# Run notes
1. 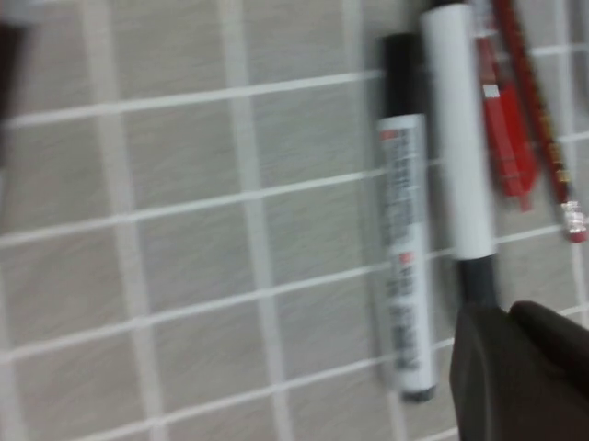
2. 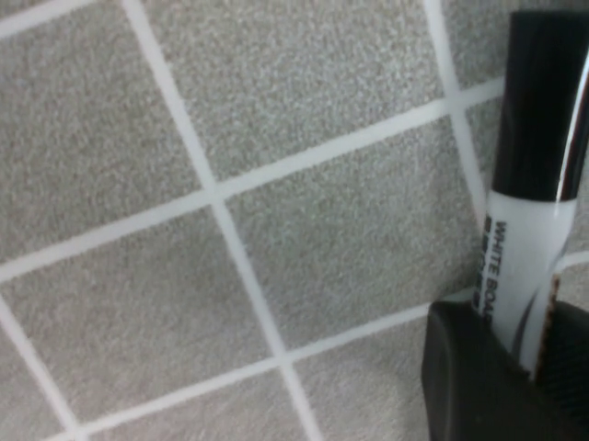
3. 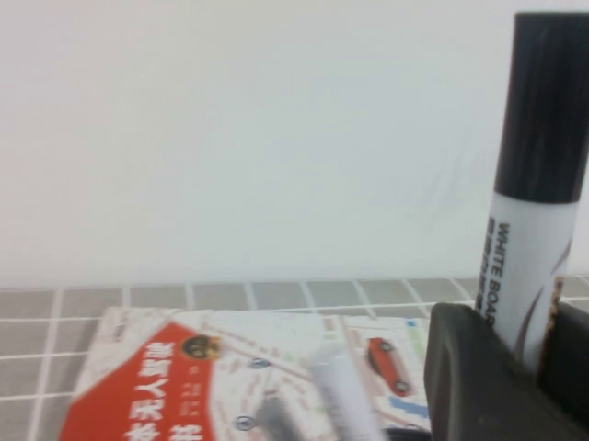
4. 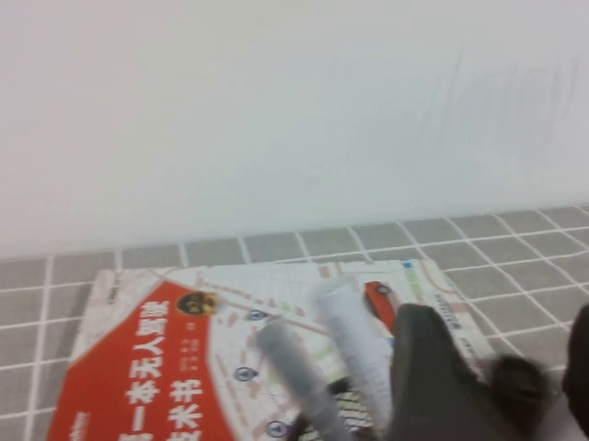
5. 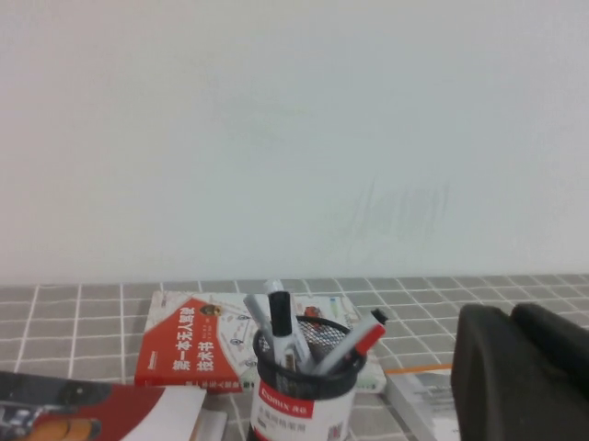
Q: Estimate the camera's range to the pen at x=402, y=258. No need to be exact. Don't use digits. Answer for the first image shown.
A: Twenty-two centimetres.
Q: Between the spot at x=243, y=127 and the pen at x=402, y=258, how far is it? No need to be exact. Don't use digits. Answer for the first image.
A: Eight centimetres.
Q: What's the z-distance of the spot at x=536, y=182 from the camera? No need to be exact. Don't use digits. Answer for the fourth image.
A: Fifty-three centimetres.
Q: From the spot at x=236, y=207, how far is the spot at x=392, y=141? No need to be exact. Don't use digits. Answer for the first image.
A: Seven centimetres.
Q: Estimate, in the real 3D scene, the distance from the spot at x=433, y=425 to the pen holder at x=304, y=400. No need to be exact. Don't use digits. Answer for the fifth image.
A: Fourteen centimetres.
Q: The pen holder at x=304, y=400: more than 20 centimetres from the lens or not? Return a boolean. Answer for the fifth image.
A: True
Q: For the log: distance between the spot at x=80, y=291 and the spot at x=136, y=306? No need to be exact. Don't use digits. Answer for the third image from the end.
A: Five centimetres.
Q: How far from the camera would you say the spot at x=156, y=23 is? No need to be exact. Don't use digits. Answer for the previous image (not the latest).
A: Thirty-eight centimetres.
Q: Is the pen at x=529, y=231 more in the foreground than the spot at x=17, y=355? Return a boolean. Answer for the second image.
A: True
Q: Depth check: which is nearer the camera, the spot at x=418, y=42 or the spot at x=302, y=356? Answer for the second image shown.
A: The spot at x=418, y=42.
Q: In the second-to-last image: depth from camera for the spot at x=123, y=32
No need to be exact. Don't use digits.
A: Thirty-eight centimetres.
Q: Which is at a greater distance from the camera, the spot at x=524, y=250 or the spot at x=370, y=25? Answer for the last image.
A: The spot at x=524, y=250.
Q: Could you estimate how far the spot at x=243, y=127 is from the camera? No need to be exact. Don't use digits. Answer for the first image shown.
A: Twenty-two centimetres.
